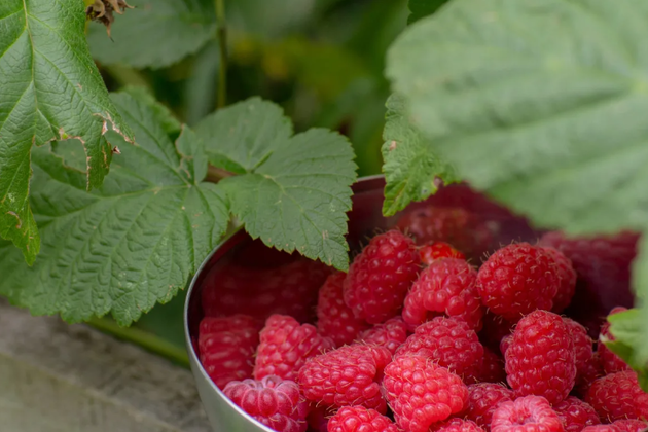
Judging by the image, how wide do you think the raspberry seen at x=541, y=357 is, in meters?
Maybe 0.021 meters.
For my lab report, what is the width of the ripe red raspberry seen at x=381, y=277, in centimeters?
Just about 1.5 centimeters.
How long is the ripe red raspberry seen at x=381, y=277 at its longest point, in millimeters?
About 23 millimeters, I think.
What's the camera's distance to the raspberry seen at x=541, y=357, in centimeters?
Depth: 34.7 centimeters.
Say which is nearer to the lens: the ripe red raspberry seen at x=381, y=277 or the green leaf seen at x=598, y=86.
the green leaf
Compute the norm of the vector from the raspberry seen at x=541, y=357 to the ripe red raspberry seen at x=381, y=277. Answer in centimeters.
Somewhere around 4.8 centimeters.
